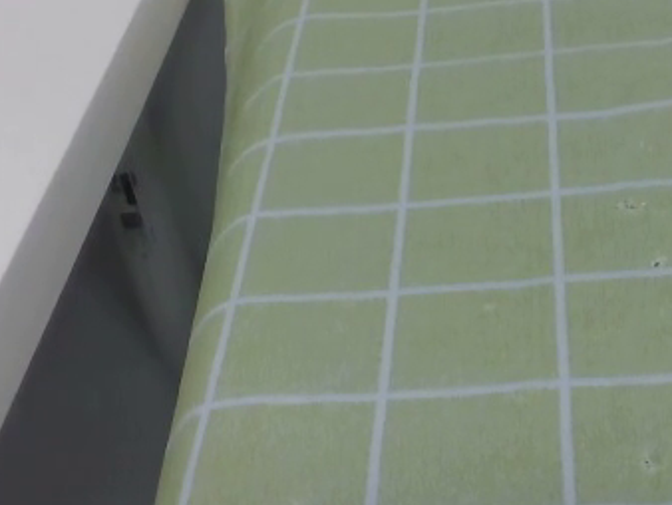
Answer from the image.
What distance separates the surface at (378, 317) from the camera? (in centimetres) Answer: It's 35.5 cm away.
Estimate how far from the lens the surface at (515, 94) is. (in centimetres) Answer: That's 42.9 cm.
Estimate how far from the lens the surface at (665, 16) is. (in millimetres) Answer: 449 mm.
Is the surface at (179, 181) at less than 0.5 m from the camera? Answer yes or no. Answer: No.
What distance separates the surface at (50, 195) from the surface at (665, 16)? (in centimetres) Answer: roughly 24.2 cm
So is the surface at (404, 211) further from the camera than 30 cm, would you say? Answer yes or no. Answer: Yes.
